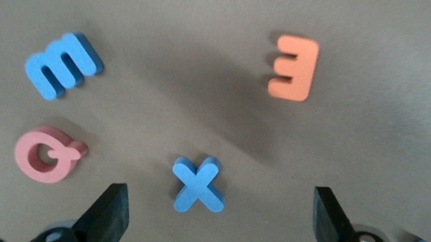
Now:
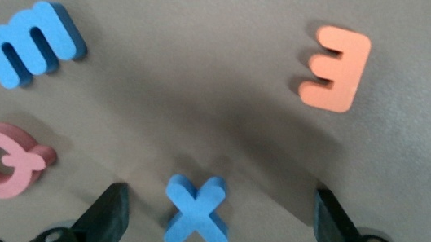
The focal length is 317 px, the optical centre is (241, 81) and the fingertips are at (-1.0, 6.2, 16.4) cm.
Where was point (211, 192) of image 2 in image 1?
[207, 168]
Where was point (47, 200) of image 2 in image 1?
[83, 182]
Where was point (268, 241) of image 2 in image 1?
[256, 204]
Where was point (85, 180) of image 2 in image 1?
[111, 166]
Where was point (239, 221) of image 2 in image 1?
[232, 189]
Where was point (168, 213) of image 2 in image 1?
[176, 187]
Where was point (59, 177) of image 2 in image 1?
[91, 164]
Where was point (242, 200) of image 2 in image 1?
[233, 173]
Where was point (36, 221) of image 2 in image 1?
[75, 200]
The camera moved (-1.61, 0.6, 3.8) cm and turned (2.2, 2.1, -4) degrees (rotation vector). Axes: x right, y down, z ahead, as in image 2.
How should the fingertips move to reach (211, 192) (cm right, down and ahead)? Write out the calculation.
In image 1: (207, 168)
Lens distortion: small
With the camera's turn undone = (207, 168) rotated by (-2.2, -2.1, 4) degrees = (188, 179)
Parallax in x = 188 - 211 = -23 px
Pixels from centre = 188 - 241 = -53 px
Depth = (focal length · move right - pixels from centre · move ahead) / parallax = (317 · (-1.61) - (-53) · 3.8) / (-23) = (-510.37 - (-201.4)) / (-23) = -308.97 / (-23) = 13.4 cm
Right of the camera = (x - centre x) · depth / focal length = (211 - 241) · 13.4 / 317 = -1.3 cm
Down from the camera = (y - centre y) · depth / focal length = (192 - 81) · 13.4 / 317 = 4.7 cm
Offset = (right, down, depth) - fingertips = (-1.3, 4.7, 13.4) - (-1.0, 6.2, 16.4) = (-0.3, -1.5, -3.0) cm
Between the fingers? maybe
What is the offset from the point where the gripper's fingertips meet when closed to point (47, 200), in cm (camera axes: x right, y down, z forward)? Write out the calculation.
In image 1: (83, 182)
Lens distortion: small
With the camera's turn undone = (83, 182) rotated by (-2.2, -2.1, 4) degrees = (59, 186)
Parallax in y = 186 - 200 = -14 px
Pixels from centre = 186 - 81 = 105 px
Depth = (focal length · move down - pixels from centre · move ahead) / parallax = (317 · 0.6 - 105 · 3.8) / (-14) = (190.2 - 399) / (-14) = -208.8 / (-14) = 14.9 cm
Right of the camera = (x - centre x) · depth / focal length = (47 - 241) · 14.9 / 317 = -9.1 cm
Down from the camera = (y - centre y) · depth / focal length = (200 - 81) · 14.9 / 317 = 5.6 cm
Offset = (right, down, depth) - fingertips = (-9.1, 5.6, 14.9) - (-1.0, 6.2, 16.4) = (-8.1, -0.6, -1.5) cm
Between the fingers? no
